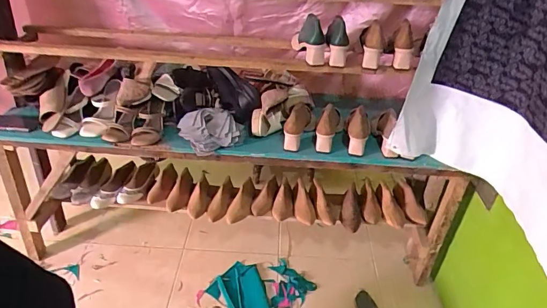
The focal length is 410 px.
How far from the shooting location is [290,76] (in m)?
1.43

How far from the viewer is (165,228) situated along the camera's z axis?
1.82 meters

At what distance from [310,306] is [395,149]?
0.71 m

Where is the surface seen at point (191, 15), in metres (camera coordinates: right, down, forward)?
(-0.301, -0.507, 1.490)

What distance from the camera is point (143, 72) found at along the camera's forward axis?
4.714ft

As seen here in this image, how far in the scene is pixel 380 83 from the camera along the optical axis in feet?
5.53

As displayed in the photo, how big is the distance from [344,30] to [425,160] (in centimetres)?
47.3

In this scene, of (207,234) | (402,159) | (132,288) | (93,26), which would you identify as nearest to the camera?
(402,159)

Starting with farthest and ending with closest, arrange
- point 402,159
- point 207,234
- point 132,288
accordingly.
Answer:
1. point 207,234
2. point 132,288
3. point 402,159

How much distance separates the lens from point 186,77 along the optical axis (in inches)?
55.41

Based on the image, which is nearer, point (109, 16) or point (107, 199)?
point (109, 16)

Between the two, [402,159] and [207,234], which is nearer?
[402,159]

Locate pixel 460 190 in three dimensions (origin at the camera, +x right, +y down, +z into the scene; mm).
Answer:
(627, 121, 1363)

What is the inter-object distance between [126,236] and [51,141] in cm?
64.5

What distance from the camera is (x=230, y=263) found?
1.68m

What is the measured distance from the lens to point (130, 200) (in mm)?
1629

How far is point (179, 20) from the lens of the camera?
155.4 centimetres

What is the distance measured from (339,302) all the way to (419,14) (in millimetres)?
1114

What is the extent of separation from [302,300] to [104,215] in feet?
3.30

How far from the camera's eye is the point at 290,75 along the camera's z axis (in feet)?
4.68

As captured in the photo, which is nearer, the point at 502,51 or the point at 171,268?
the point at 502,51

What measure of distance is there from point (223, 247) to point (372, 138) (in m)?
0.82

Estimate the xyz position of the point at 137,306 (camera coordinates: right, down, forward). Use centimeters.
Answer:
(-51.5, 57.4, 153.7)
